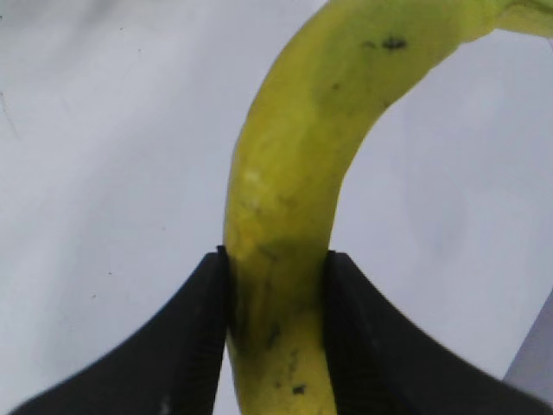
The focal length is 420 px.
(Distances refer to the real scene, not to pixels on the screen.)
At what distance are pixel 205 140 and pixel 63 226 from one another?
4.41 inches

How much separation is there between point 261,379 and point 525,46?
1.518 feet

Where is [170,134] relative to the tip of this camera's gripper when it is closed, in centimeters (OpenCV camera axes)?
(-7.6, -6.7, 18.2)

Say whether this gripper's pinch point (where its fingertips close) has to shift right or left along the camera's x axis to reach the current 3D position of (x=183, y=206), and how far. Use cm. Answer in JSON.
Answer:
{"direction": "left", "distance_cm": 6.9}

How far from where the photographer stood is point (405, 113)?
1.276ft

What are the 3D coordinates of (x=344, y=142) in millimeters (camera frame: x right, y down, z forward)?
(16, -12, 102)

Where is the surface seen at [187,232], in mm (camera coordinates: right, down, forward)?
(-69, 30, 320)

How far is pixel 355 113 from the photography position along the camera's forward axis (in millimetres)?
101

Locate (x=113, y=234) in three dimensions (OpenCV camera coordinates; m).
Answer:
(-0.115, 0.030, 0.298)

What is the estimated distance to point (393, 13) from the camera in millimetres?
95

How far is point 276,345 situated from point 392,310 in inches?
1.41

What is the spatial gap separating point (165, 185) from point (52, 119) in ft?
0.271

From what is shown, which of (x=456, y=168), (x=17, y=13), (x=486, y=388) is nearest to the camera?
(x=486, y=388)

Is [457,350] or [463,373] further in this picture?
[457,350]

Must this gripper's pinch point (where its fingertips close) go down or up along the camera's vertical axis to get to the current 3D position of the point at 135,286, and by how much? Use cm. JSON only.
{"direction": "down", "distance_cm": 4.3}

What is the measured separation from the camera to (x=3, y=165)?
0.868 feet

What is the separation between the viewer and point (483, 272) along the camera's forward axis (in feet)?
1.524

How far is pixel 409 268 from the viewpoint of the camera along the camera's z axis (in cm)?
42.0

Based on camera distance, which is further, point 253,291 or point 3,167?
point 3,167

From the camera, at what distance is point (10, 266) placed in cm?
27.5

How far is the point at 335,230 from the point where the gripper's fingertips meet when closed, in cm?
26.0

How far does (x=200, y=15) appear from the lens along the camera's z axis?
0.299 metres

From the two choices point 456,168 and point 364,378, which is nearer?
point 364,378

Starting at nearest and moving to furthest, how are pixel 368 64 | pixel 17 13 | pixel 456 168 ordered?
1. pixel 368 64
2. pixel 17 13
3. pixel 456 168

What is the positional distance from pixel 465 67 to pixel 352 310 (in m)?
0.390

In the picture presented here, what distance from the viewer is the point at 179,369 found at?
67 millimetres

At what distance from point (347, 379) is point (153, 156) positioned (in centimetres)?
24.4
